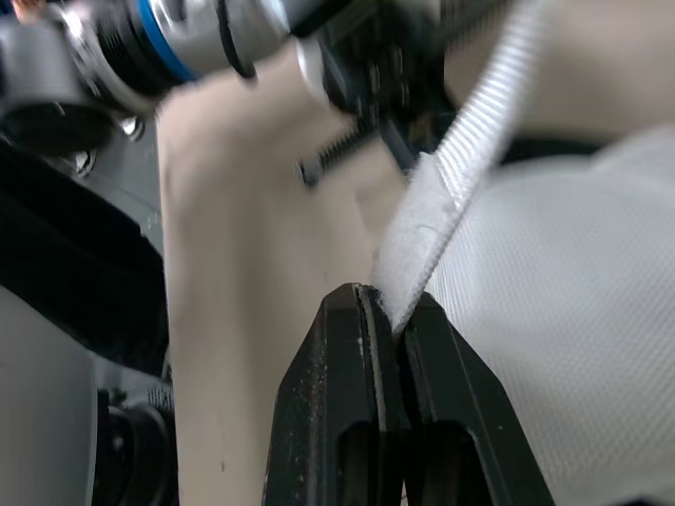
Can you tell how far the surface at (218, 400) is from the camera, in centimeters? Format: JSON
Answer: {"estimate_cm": 20.7}
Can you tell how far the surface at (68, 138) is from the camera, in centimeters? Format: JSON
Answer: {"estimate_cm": 25.2}
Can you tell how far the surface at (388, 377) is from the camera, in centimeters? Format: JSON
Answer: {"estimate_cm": 6.2}
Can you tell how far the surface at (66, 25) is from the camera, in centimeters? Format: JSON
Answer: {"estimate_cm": 23.4}
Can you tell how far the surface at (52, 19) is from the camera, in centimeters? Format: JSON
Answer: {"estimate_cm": 23.7}
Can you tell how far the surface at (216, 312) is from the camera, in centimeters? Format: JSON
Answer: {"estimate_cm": 23.5}
